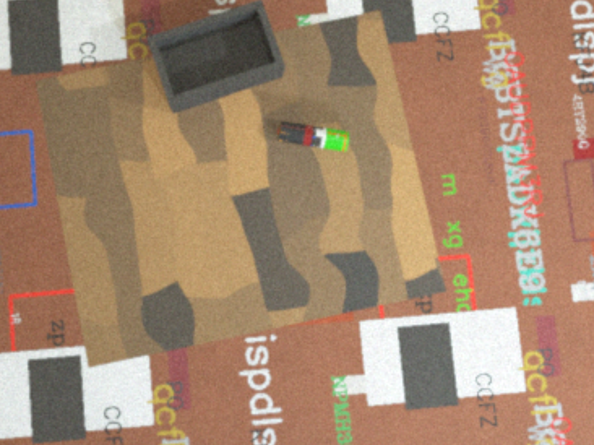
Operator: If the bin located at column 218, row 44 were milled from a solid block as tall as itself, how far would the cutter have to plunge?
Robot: 4 cm.
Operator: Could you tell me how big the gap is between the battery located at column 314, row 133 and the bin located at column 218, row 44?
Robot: 4 cm.
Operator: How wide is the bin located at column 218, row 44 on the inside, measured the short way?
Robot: 6 cm.
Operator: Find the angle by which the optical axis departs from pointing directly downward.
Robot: 5 deg.
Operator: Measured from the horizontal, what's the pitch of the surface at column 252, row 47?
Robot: 0 deg.
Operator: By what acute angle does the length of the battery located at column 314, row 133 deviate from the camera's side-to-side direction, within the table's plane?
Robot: 9 deg.
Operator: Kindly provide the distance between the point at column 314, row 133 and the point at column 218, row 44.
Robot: 14 cm.
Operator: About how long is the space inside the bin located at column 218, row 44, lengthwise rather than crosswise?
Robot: 10 cm.
